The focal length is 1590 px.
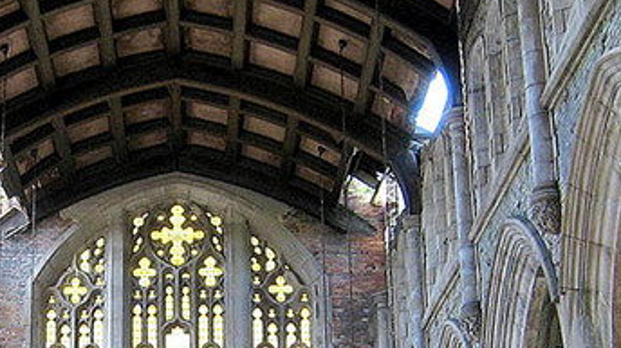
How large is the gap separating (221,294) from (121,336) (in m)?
2.05

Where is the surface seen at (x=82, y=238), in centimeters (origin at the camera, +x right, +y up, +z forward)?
(-434, -123, 3011)

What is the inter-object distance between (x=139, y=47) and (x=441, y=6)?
20.6 ft

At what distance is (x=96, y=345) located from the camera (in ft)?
97.5

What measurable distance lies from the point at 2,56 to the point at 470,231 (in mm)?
8592

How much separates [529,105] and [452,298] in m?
5.96

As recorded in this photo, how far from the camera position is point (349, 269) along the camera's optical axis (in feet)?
99.1

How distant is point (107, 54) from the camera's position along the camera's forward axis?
26.3 metres

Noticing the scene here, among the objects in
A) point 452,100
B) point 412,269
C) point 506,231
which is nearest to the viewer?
point 506,231

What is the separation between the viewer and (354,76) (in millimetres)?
25391

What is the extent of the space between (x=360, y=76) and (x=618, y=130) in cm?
1047

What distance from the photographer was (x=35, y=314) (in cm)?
2959

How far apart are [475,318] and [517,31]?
3765 mm

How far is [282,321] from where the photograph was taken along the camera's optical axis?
30061mm

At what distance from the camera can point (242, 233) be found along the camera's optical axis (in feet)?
99.8

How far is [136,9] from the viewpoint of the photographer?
2528 cm

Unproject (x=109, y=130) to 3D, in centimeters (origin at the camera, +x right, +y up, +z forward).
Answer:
(-372, 81, 2934)

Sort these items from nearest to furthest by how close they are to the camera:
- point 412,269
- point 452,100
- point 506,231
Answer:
1. point 506,231
2. point 452,100
3. point 412,269

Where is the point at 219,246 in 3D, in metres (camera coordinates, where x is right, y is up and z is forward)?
(-1.74, -1.38, 30.37)

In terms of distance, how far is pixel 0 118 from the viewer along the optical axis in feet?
86.8

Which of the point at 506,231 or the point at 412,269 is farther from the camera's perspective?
the point at 412,269

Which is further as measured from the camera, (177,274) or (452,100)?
(177,274)
